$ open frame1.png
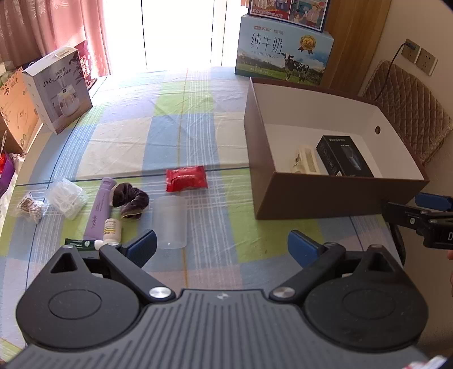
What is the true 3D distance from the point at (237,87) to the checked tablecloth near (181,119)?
0.219 m.

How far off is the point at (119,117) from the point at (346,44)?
0.880 m.

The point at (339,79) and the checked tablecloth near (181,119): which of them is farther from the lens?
The point at (339,79).

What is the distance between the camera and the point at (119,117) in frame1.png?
0.470 m.

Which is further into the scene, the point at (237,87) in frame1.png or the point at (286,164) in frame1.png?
The point at (237,87) in frame1.png.

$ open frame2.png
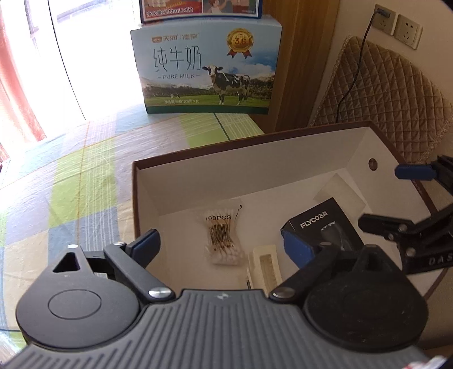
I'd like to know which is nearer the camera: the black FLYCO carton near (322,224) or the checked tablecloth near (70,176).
The black FLYCO carton.

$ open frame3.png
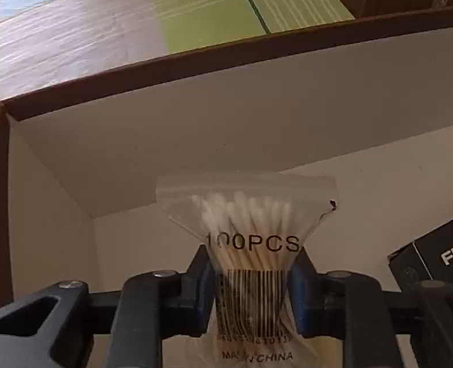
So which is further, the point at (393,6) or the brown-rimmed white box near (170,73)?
The point at (393,6).

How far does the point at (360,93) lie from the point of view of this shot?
0.199 m.

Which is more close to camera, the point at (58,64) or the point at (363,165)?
The point at (363,165).

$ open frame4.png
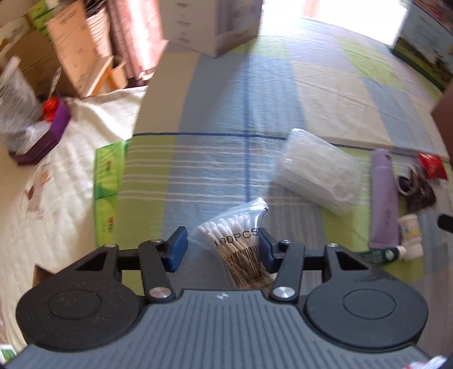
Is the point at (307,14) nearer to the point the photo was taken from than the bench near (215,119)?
No.

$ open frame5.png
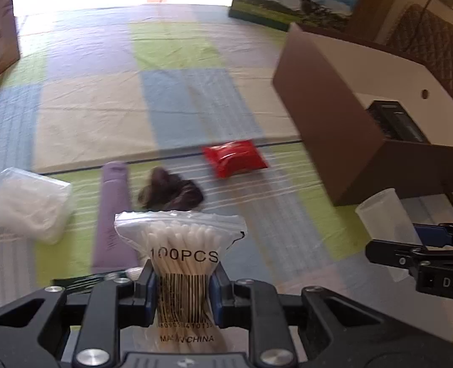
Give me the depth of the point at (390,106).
0.493 m.

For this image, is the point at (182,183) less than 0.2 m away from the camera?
No.

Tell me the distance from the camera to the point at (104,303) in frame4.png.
0.050 m.

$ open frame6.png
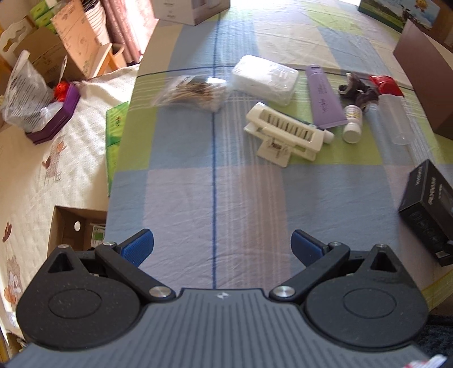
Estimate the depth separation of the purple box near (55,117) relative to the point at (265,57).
0.300 m.

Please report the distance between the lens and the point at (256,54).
0.305 m.

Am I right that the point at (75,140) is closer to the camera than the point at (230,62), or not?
No.

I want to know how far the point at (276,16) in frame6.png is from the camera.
0.366 m.

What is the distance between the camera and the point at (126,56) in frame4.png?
1.212 m.

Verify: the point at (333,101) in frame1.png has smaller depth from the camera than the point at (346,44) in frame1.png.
Yes.

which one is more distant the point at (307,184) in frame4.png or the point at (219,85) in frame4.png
The point at (219,85) in frame4.png.

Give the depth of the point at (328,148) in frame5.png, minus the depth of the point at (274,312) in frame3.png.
0.246 m.

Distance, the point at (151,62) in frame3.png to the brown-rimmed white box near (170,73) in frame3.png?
0.009 m.

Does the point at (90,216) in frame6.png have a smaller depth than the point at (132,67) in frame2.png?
Yes.

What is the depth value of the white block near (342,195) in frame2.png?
0.307 m.

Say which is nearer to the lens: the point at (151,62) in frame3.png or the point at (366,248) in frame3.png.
The point at (151,62) in frame3.png.

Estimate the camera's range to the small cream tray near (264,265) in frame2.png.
0.233 m.

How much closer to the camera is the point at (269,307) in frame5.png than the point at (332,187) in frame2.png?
0.237 m.

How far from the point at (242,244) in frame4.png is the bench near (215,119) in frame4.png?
0.150 m.

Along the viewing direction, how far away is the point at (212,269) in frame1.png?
0.281 m.

